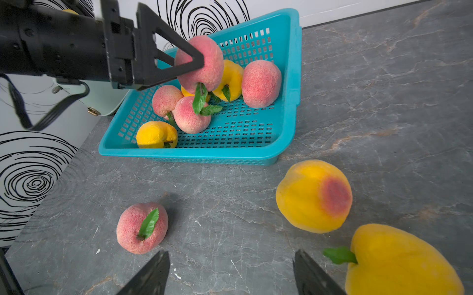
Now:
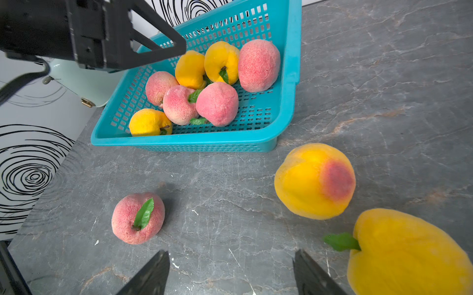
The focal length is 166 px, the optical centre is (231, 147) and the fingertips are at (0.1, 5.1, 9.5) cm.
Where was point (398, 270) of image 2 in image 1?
[392, 283]
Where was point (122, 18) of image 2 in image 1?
[148, 40]
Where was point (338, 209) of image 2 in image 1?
[336, 224]
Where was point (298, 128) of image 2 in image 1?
[298, 143]
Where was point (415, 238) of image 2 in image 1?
[407, 253]
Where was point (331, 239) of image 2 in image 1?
[330, 252]
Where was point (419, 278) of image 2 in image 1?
[411, 291]
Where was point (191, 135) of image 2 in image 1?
[196, 149]
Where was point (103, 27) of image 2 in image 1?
[133, 49]
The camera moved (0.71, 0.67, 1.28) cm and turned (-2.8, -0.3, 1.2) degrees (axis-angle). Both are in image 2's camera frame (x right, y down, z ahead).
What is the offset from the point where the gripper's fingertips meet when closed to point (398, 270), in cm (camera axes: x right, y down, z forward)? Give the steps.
Same point in image 1: (392, 283)
Lens distortion: small
With the camera's turn undone = (392, 283) rotated by (2.8, 0.3, -1.2) degrees = (390, 267)
Disparity in x = 390 − 398 = -8 px, too small to triangulate
Estimated depth ≈ 11.3 cm
Right of the camera ≈ 11.4 cm
Down from the camera ≈ 7.9 cm
Offset = (right, down, depth) − fingertips = (11.4, 7.9, 11.3) − (0.1, 5.1, 9.5) = (11.3, 2.8, 1.8) cm
Would closing now pinch that exact spot? no
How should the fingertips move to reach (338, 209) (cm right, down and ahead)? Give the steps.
Same point in image 1: (336, 224)
Lens distortion: small
With the camera's turn undone = (336, 224) rotated by (2.8, 0.3, -1.2) degrees = (337, 212)
Disparity in y = 212 − 209 = 3 px, too small to triangulate
Estimated depth ≈ 15.3 cm
Right of the camera ≈ 9.9 cm
Down from the camera ≈ 5.4 cm
Offset = (right, down, depth) − fingertips = (9.9, 5.4, 15.3) − (0.1, 5.1, 9.5) = (9.8, 0.3, 5.8) cm
Would closing now pinch that exact spot? no
